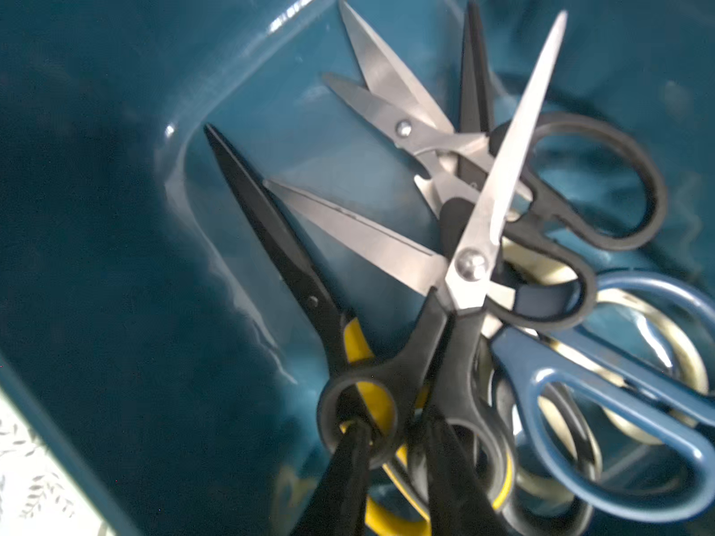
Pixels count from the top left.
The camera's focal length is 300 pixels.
Q1. From the camera, how far is the blade seen at (401, 257)?
(A) 19.5 cm (B) 10.1 cm
A1. B

Q2. Give the two-axis move, ignoring depth, that centers the gripper on the blade seen at (401, 257).
(A) 0.3 cm right and 4.5 cm up (B) 0.3 cm right and 4.5 cm down
A2. A

